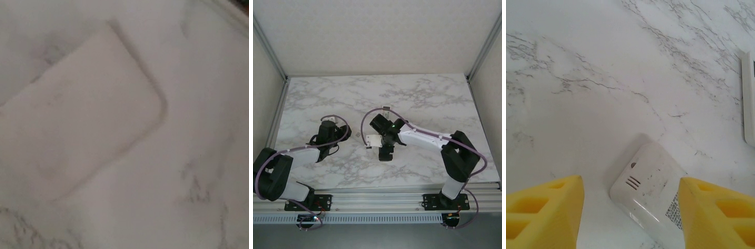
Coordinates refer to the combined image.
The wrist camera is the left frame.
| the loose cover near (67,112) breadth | 38 mm. |
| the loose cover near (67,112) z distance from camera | 143 mm. |
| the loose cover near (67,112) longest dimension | 54 mm. |
